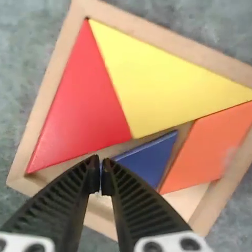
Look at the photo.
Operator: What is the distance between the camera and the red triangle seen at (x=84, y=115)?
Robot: ~5.1 in
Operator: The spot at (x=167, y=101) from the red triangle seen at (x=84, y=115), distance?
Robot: ~1.8 in
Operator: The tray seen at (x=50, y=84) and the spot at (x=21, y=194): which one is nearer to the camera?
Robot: The tray seen at (x=50, y=84)
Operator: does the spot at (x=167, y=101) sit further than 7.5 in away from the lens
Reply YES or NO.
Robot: NO
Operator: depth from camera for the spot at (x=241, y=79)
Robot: ~4.8 in
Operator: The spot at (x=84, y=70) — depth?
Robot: ~5.0 in
